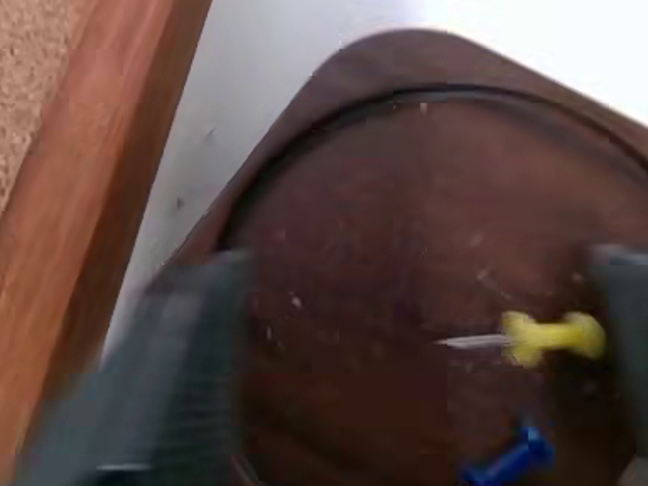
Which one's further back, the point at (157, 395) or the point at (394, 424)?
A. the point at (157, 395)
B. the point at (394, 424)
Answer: B
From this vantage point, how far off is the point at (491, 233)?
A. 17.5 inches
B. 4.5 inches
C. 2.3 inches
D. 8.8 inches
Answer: B
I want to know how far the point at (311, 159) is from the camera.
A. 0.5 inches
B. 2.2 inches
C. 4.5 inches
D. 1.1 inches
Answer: C
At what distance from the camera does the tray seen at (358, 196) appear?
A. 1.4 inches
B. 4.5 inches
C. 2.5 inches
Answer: B
